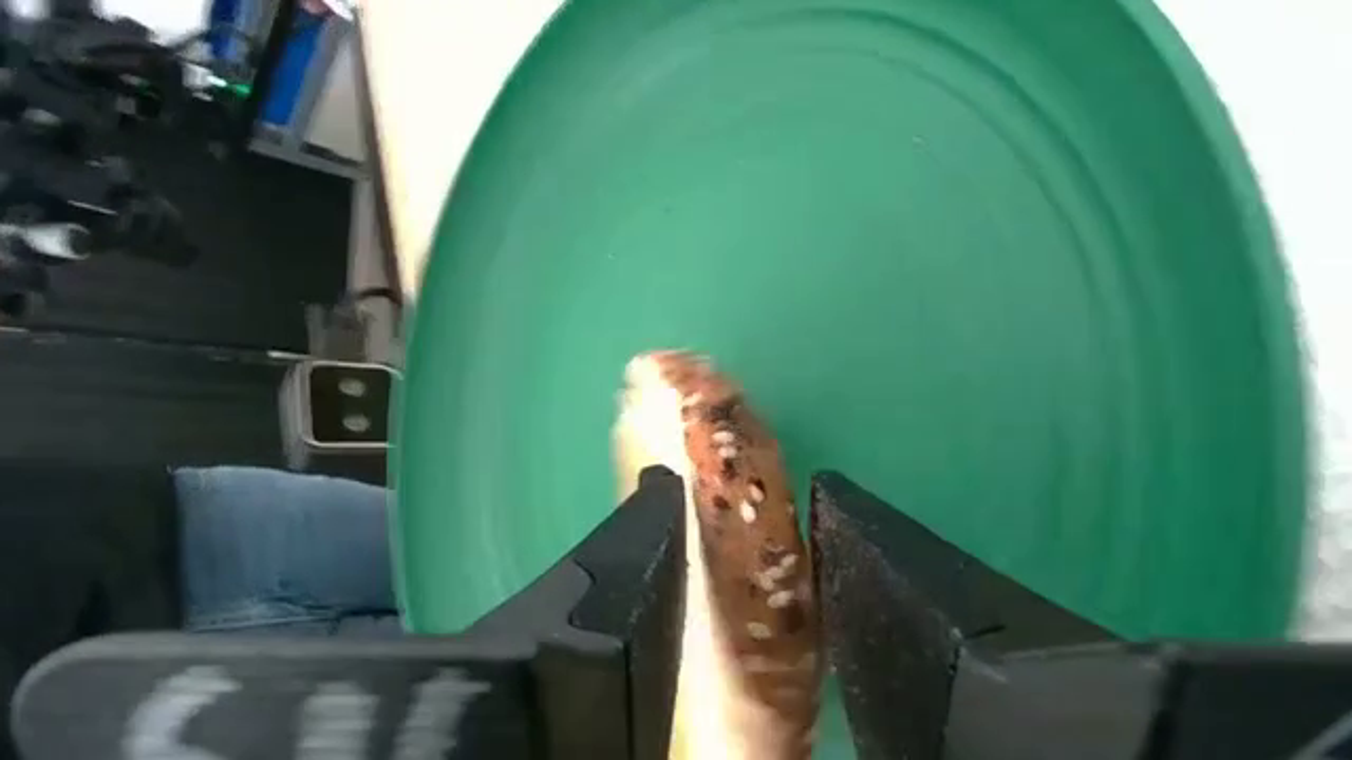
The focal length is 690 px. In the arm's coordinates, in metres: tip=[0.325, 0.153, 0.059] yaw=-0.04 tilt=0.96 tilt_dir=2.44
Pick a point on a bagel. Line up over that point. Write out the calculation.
Bagel: pixel (729, 530)
Where the gripper would land: (927, 501)
Offset right in the image: about 0.007 m (measured in the arm's xy plane; from this camera angle, the point appears left of the landing spot)
Offset up in the image: about -0.004 m
Image right, in the arm's axes = (cos(yaw), sin(yaw)) = (cos(-0.04), sin(-0.04)) = (0.999, -0.040)
Image up, in the arm's axes = (-sin(yaw), cos(yaw)) = (0.040, 0.999)
Move = offset right * image right + offset up * image up = 0.007 * (0.999, -0.040) + (-0.004) * (0.040, 0.999) = (0.007, -0.004) m
New position = tip + move = (0.325, 0.153) + (0.007, -0.004) = (0.332, 0.149) m
Length of the move = sqrt(0.007^2 + (-0.004)^2) = 0.008 m
Lined up already (within 0.02 m)? 0.008 < 0.02, so yes
